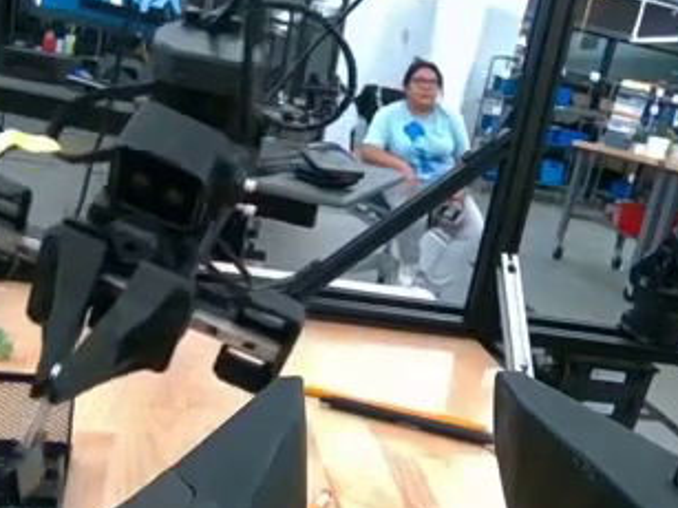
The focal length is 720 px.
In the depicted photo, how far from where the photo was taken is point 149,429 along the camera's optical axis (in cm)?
48.5

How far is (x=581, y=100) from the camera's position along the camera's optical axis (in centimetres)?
461.9

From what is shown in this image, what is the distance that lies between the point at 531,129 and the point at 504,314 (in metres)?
0.197

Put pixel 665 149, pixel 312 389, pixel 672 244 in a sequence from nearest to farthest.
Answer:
pixel 312 389, pixel 672 244, pixel 665 149

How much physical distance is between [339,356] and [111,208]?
372 millimetres

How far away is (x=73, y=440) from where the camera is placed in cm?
45.6

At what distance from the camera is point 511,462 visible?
9.6 centimetres

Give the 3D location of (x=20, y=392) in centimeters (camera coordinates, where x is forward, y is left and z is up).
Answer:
(42.1, 19.0, -8.2)

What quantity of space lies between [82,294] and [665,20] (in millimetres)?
5010

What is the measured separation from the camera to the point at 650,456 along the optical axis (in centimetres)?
7.6

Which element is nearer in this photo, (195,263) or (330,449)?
(195,263)

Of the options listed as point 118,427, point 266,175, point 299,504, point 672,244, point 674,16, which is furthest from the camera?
point 674,16

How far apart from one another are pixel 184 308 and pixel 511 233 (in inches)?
20.28

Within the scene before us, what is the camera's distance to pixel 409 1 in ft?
15.361

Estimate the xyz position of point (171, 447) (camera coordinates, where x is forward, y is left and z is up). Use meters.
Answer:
(0.469, 0.111, -0.128)

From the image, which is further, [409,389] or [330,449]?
[409,389]

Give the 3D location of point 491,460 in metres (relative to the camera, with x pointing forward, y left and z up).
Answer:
(0.534, -0.114, -0.155)

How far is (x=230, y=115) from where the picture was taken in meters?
0.375

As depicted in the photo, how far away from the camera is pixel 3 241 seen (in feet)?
1.131

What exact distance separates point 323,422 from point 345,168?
0.759 meters

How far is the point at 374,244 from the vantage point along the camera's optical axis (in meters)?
0.773

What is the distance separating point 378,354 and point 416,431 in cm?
15.8

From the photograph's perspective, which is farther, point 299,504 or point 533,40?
point 533,40
